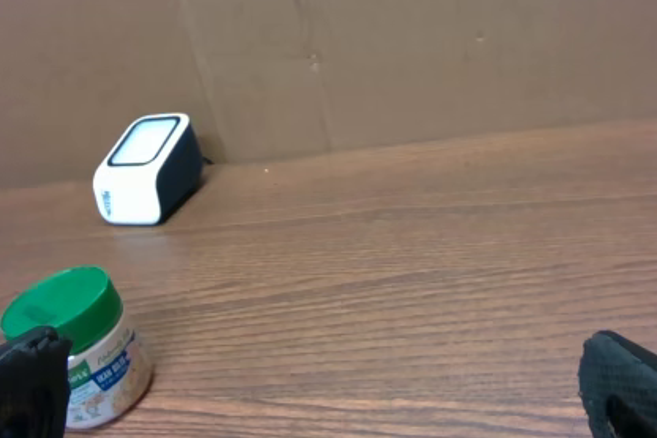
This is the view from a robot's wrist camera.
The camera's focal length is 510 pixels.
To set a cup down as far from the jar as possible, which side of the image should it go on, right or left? right
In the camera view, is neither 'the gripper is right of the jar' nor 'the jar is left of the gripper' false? yes
